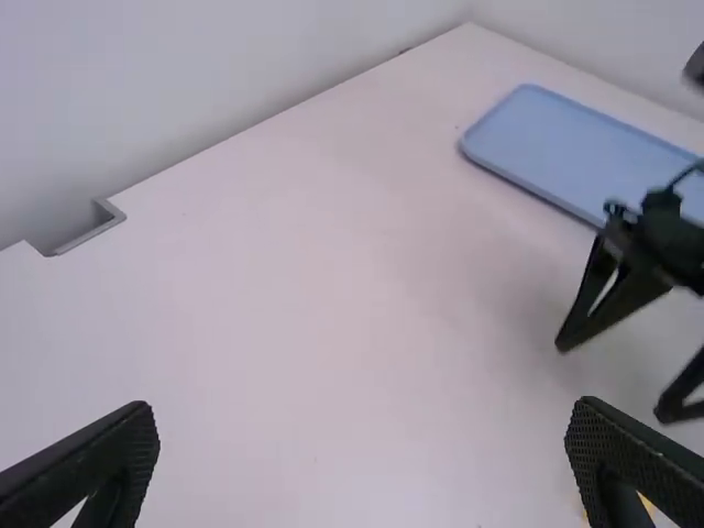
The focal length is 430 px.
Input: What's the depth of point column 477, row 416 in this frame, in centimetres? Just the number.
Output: 29.8
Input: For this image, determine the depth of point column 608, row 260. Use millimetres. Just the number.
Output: 274
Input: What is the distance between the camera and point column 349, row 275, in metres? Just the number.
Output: 0.359
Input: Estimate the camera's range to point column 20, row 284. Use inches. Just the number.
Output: 11.7
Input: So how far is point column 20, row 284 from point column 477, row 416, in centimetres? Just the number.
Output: 33.3
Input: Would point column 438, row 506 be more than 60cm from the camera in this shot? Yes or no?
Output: No
